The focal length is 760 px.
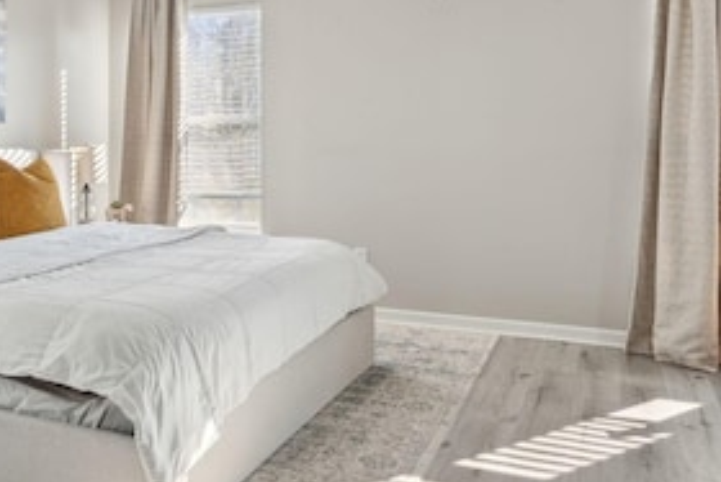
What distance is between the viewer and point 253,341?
2669 millimetres

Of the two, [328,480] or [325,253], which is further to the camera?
[325,253]

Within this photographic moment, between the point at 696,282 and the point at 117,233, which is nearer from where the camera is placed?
the point at 117,233

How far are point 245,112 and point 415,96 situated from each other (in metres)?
1.27

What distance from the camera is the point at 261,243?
371 cm

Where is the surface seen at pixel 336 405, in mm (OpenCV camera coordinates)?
(-136, 739, 3571)

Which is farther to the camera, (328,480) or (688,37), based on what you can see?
(688,37)

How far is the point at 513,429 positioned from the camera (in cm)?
346

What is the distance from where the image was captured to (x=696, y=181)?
14.9 ft

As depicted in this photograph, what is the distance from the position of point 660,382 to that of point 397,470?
191cm

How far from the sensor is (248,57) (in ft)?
18.0

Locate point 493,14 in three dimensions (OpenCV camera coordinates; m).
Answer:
(0.82, -1.46, 4.97)

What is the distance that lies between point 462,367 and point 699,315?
135cm

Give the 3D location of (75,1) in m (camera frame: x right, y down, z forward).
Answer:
(-2.14, -1.80, 5.34)

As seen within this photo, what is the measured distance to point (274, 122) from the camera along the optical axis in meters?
5.48

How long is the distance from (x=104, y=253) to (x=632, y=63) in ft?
10.9

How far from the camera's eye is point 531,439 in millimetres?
3360

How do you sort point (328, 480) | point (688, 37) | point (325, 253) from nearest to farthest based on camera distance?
point (328, 480) → point (325, 253) → point (688, 37)

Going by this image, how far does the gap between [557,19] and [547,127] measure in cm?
67

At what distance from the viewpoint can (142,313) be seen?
2268mm

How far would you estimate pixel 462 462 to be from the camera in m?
3.07

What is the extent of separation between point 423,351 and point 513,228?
42.4 inches

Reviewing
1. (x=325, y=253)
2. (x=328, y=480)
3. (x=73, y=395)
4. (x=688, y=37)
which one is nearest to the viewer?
(x=73, y=395)
